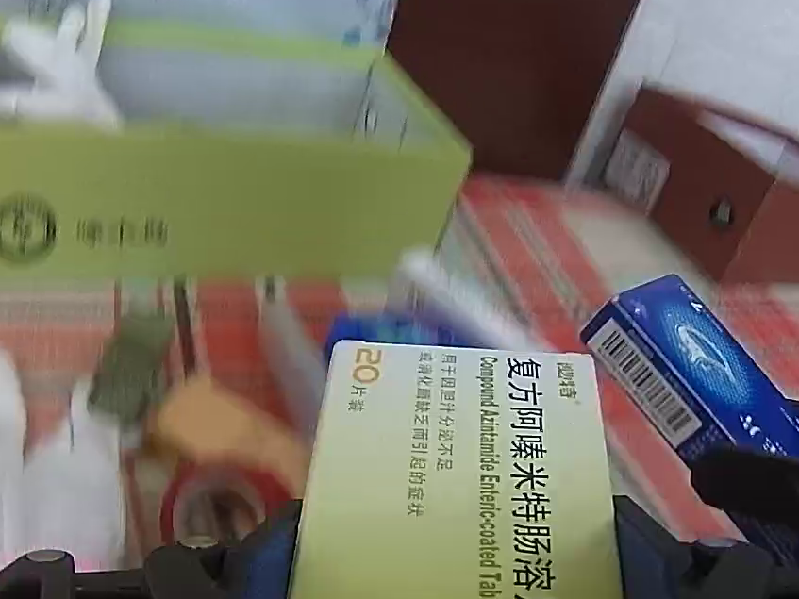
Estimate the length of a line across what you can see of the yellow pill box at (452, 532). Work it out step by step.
True size: about 6.1 cm
Opposite edges: (299, 532), (615, 534)
Size in pixels = sqrt((615 - 299)^2 + (534 - 532)^2) = 316 px
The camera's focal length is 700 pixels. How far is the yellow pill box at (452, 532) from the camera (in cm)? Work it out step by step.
Distance = focal length * true size / size in pixels = 700 * 6.1 / 316 = 13.5 cm
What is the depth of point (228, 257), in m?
0.349
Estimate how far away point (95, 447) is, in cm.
23.2
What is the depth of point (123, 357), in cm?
25.5
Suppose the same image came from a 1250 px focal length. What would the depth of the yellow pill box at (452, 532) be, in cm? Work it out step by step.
Distance = focal length * true size / size in pixels = 1250 * 6.1 / 316 = 24.1 cm
